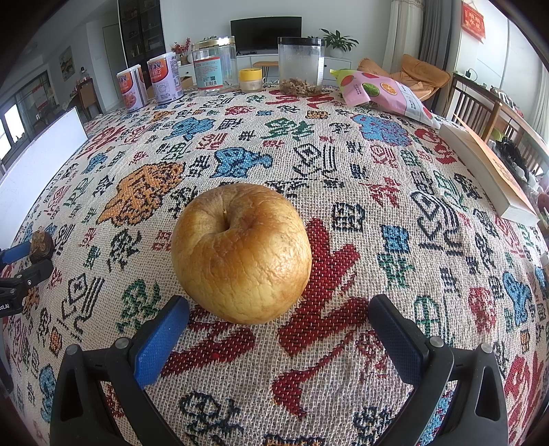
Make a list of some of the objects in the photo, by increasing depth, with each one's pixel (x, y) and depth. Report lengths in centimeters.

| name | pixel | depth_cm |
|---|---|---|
| yellow wrinkled apple | [242, 252] | 7.2 |
| pink fruit snack bag | [357, 87] | 25.7 |
| small jar yellow lid | [253, 74] | 31.0 |

